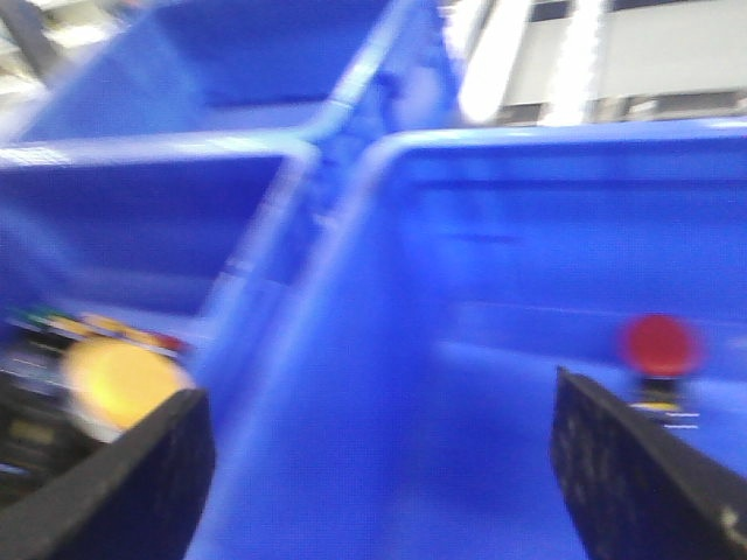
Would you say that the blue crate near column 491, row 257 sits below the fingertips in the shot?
No.
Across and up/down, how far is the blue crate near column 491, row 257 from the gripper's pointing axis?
Move 8.3 cm right and 6.2 cm down.
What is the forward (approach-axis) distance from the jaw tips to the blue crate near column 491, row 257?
Roughly 27.5 cm ahead of the tips.
